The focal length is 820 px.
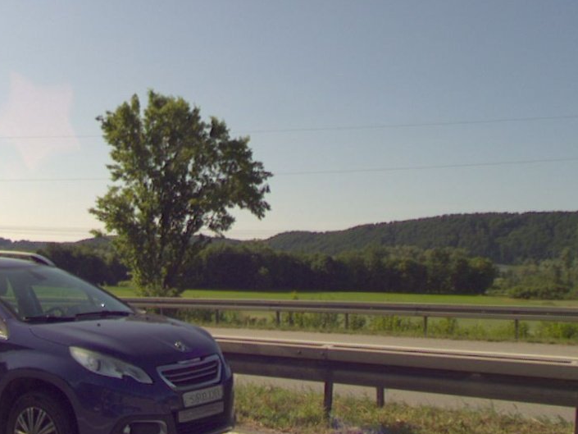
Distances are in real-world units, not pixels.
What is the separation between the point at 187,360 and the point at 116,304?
1153 millimetres

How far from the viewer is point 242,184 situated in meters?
29.7

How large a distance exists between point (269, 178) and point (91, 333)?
25471 millimetres

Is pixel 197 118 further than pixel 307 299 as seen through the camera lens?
Yes

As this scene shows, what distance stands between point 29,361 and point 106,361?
53 centimetres

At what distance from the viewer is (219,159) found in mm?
33092

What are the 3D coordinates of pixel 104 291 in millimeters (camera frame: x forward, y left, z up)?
(6731, 1534, -602)

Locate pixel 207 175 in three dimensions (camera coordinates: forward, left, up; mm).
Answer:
(31779, 3157, 1596)

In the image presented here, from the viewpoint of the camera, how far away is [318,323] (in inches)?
1008

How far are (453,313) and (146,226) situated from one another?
12744 mm

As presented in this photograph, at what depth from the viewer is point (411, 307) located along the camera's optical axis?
2080cm

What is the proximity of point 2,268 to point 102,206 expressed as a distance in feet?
77.9

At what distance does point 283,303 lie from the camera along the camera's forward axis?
22.5 metres

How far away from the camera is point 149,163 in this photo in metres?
33.9

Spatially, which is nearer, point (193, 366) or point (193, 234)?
point (193, 366)

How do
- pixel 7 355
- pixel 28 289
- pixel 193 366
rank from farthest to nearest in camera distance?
1. pixel 28 289
2. pixel 193 366
3. pixel 7 355

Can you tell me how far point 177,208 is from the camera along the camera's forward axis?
3098 centimetres

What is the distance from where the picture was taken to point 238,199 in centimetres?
2987

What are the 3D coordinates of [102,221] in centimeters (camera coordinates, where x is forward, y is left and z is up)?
(2934, 676, -12)

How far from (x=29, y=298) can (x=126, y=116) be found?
76.7ft

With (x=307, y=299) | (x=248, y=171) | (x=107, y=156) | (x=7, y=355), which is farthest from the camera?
(x=107, y=156)

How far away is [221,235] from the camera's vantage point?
96.8 ft

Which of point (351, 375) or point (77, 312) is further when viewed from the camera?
point (351, 375)
